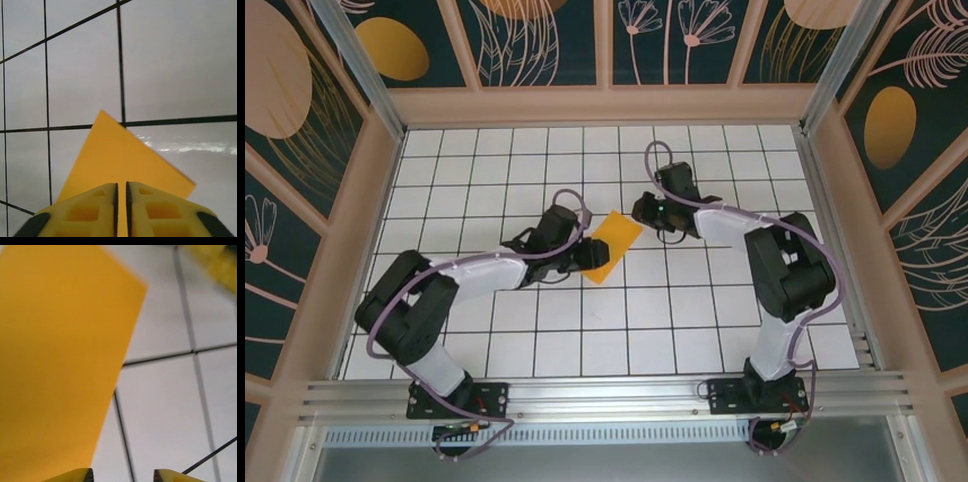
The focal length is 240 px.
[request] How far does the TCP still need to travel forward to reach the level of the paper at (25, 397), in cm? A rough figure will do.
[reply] 5
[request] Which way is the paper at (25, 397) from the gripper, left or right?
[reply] left
